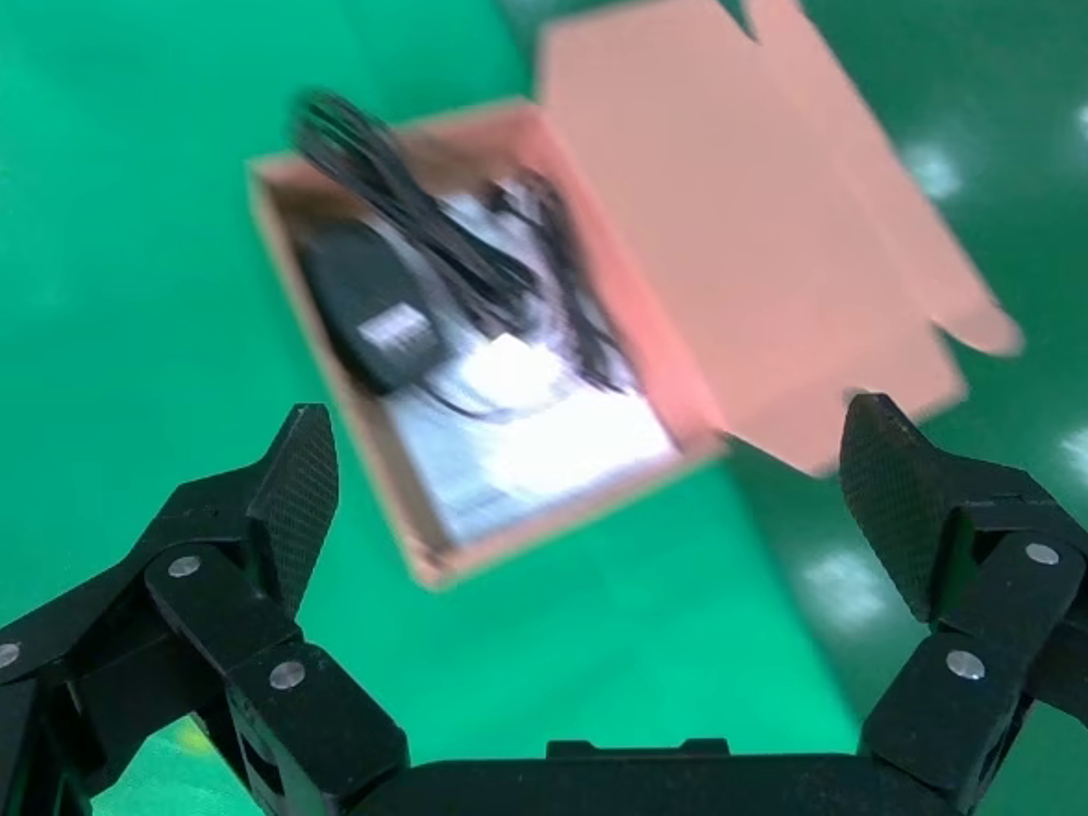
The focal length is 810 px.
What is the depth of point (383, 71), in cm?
55.2
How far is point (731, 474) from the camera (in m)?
0.519
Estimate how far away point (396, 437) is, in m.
0.448
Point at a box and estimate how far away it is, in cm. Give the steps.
Pixel: (783, 278)
Opposite edges: (540, 69), (717, 456)
Size in pixels = √((717 − 540)² + (456 − 69)²) = 426 px
True size ≈ 27.0 cm
Distance = focal length × true size ÷ size in pixels = 810 × 27.0 ÷ 426 = 51.3 cm
